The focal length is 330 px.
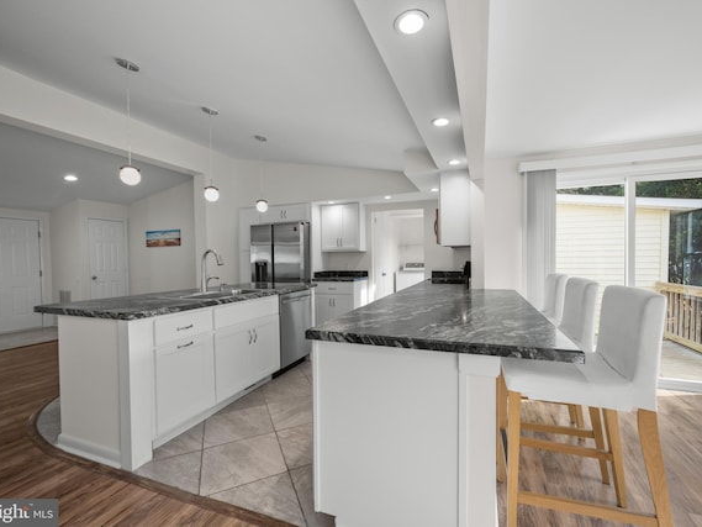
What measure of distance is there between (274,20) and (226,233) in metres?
3.70

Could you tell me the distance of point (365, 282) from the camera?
16.9 feet

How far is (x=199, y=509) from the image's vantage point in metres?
1.61

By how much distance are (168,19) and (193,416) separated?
2506 mm

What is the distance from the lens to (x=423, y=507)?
124cm

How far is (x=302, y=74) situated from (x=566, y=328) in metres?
2.39

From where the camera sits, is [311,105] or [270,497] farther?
[311,105]

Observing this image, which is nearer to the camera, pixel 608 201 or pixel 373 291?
pixel 608 201

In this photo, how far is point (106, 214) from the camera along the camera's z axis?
20.5 feet

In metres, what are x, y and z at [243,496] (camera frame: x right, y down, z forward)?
(-0.53, 1.16, 1.68)

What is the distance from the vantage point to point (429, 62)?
1.62 metres

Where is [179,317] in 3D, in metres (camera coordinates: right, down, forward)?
(-1.10, 0.35, 2.21)

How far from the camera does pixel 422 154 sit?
357 cm

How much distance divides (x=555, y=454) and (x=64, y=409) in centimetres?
303

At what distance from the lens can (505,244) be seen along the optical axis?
3.22 m

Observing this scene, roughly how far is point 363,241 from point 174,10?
3.68 m

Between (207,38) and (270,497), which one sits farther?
(207,38)

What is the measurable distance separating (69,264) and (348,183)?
202 inches

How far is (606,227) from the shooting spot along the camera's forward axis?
3.13 metres

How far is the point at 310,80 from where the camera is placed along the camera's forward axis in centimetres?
241

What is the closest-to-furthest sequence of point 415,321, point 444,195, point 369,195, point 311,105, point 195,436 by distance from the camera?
1. point 415,321
2. point 195,436
3. point 311,105
4. point 444,195
5. point 369,195

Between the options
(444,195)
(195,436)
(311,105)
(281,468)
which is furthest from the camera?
(444,195)

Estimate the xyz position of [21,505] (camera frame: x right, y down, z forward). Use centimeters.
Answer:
(-159, 117, 170)
